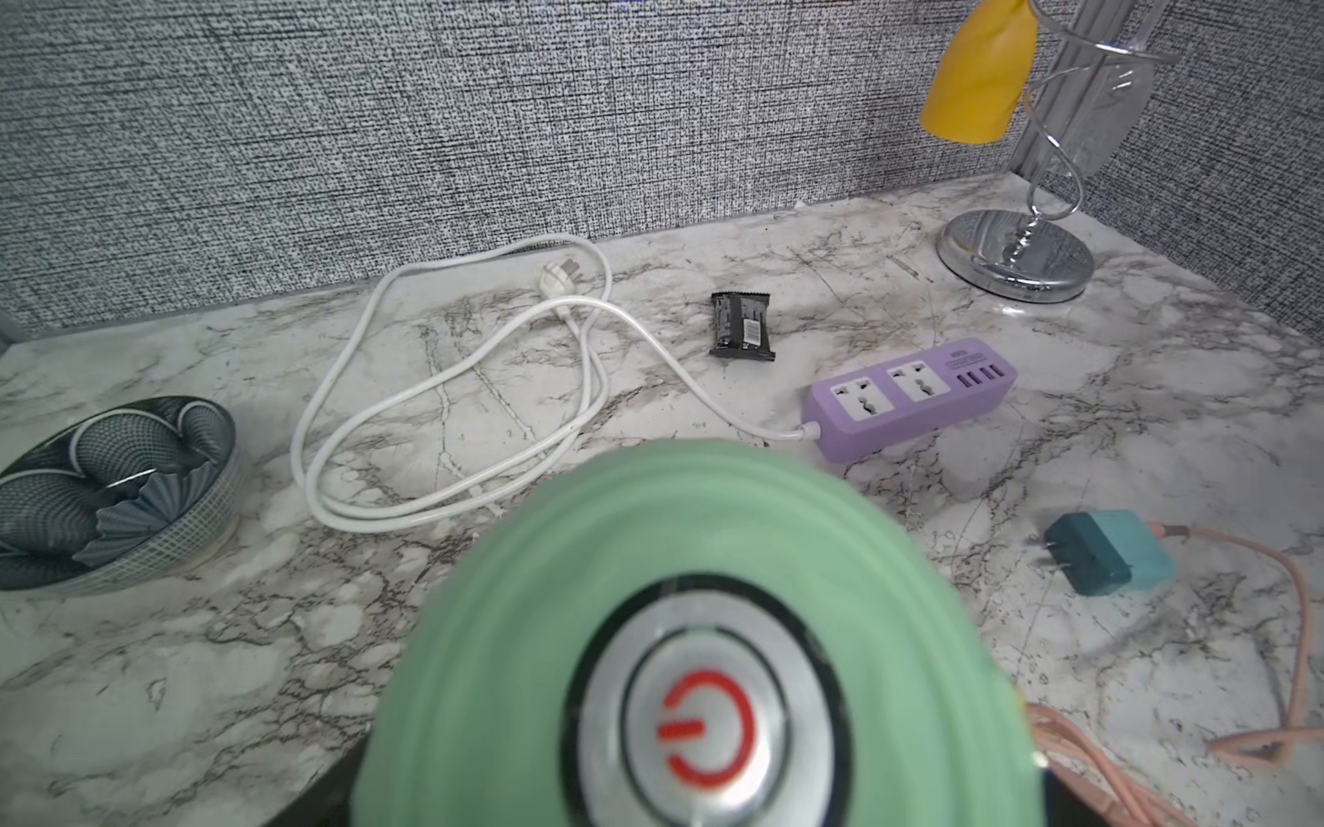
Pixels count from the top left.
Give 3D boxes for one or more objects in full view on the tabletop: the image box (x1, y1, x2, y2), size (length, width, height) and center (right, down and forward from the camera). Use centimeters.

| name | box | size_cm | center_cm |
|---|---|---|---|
| teal charger plug | [1044, 510, 1175, 596] | [4.6, 4.1, 2.7] | [25.4, 7.8, 25.9] |

